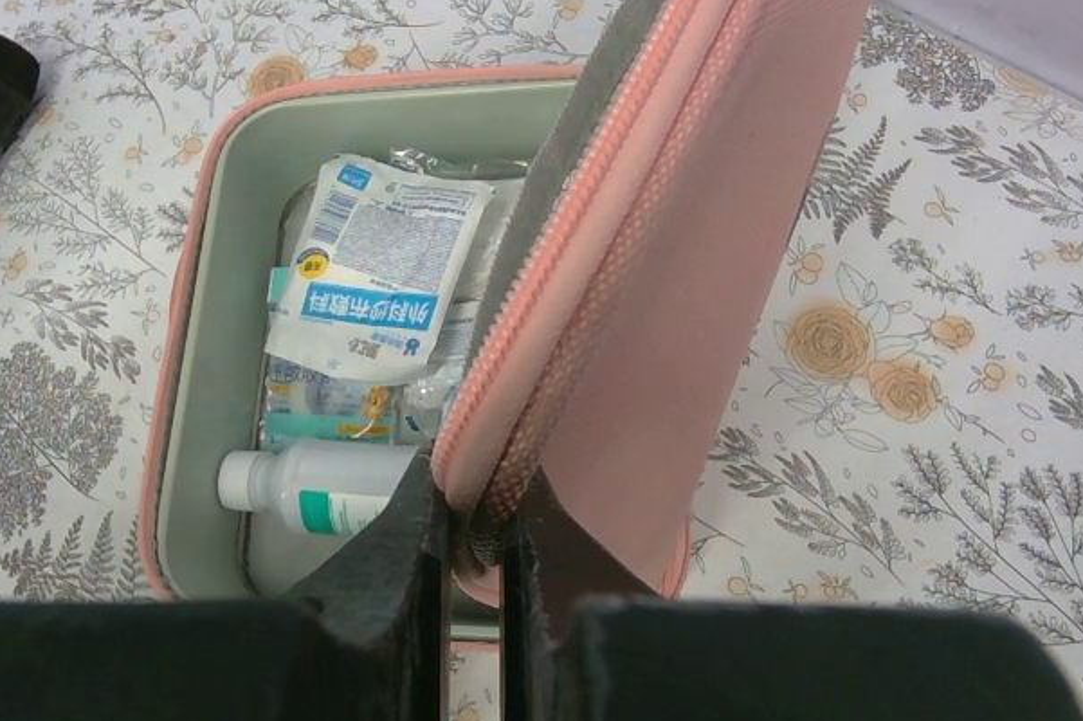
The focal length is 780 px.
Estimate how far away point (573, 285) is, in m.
0.097
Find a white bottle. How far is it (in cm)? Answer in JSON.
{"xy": [328, 482], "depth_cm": 35.8}
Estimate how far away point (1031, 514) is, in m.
0.346
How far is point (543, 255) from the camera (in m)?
0.099
